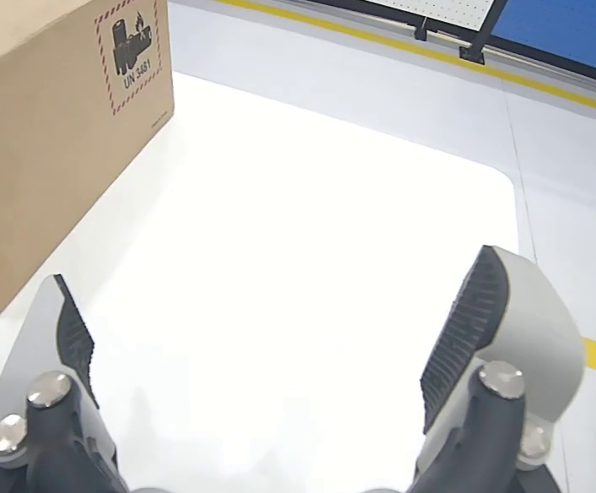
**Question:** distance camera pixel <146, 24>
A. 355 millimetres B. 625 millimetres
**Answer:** A.

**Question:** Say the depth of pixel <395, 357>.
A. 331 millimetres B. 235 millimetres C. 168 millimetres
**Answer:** A.

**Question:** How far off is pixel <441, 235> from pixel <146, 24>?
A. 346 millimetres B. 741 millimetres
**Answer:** A.

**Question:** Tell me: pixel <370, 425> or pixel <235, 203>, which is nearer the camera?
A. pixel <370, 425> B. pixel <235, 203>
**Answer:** A.

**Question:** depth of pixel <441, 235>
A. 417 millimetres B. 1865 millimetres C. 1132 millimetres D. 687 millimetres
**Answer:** A.

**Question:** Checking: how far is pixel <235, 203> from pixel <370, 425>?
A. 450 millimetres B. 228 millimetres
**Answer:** B.

